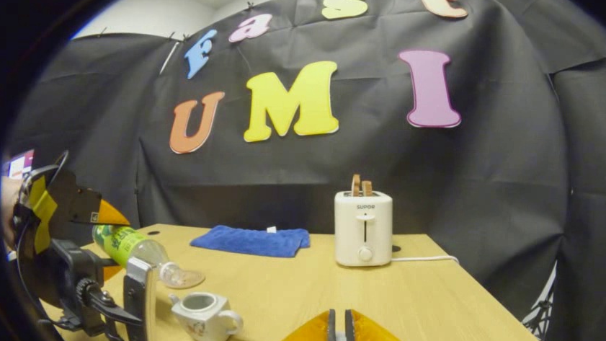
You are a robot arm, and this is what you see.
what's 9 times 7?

it's 63

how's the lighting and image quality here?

it's brightly lit and fairly clear, though a bit soft, with wide-angle distortion and dark corners.

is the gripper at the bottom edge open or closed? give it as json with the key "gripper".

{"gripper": "nearly closed, with a small gap between the fingers"}

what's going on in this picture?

a wooden table holds a white toaster with bread in it, a blue cloth, a small white pot or cup and a green-labelled bottle by a gripper on the left, with colourful letters on a black backdrop behind.

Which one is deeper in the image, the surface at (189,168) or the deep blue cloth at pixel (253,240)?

the surface at (189,168)

